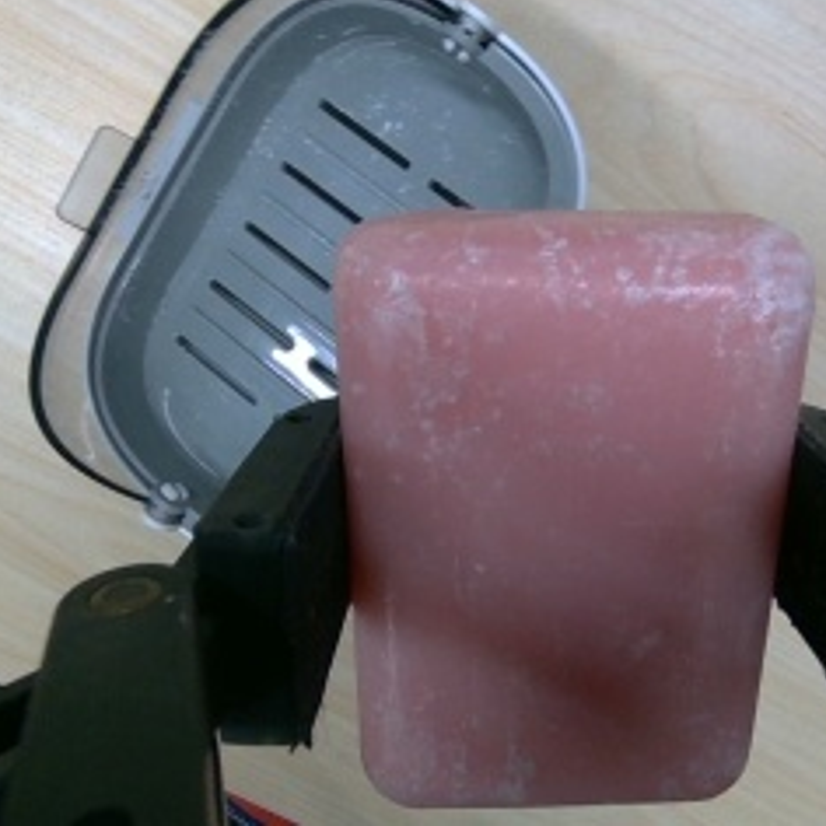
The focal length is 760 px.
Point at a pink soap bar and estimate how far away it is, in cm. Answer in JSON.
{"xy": [572, 344], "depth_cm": 7.9}
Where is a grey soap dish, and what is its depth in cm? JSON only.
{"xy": [355, 106], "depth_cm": 16.9}
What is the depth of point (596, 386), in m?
0.08
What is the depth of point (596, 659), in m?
0.09
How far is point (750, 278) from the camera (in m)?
0.08
